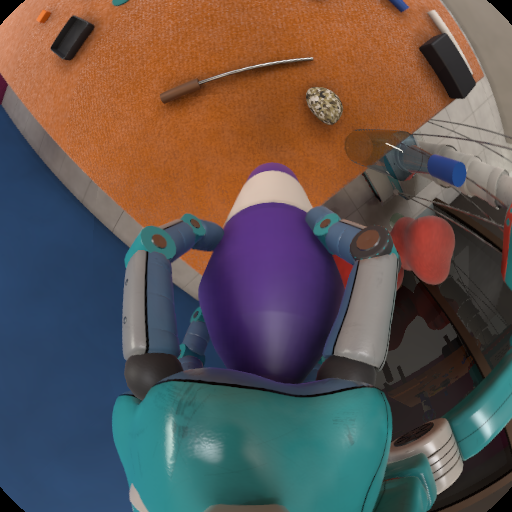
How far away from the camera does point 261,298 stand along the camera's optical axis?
6.8cm

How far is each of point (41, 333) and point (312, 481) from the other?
1.15 meters

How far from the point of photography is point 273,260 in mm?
75

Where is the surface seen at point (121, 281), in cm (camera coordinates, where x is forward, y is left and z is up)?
(109.8, 83.5, -15.8)

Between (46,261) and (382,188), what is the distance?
6.138 ft

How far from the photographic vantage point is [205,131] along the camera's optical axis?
12.40 inches

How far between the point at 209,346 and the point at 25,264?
1290 millimetres

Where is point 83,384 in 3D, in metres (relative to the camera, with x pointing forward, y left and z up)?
(0.573, 0.773, -0.576)

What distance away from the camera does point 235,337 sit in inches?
2.62

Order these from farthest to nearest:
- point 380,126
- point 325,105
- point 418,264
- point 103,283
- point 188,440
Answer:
point 103,283 → point 418,264 → point 380,126 → point 325,105 → point 188,440

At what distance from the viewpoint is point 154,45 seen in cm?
20.7

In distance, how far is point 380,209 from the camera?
1.14m

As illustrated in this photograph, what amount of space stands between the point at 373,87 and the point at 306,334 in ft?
1.44

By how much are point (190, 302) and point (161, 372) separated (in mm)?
1549

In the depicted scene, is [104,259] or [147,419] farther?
[104,259]

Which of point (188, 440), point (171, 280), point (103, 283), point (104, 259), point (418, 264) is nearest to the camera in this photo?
point (188, 440)

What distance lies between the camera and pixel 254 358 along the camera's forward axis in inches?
2.42

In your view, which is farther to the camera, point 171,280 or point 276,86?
point 276,86

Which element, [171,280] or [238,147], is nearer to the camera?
[171,280]

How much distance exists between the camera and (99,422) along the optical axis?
510 millimetres

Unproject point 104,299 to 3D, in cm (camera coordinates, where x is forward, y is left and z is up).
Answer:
(93.4, 85.0, -24.4)

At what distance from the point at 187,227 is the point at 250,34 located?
392 mm

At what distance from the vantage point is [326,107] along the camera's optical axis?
0.26m
